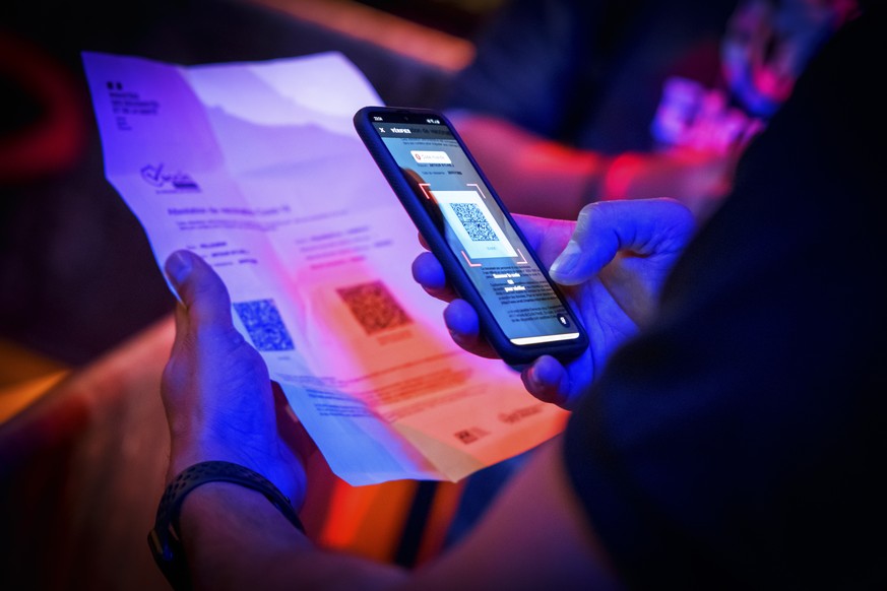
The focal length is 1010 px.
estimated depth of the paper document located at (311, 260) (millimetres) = 526
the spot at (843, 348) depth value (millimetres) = 319
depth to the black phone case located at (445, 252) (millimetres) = 490
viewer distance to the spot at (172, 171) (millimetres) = 503
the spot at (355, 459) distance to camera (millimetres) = 462
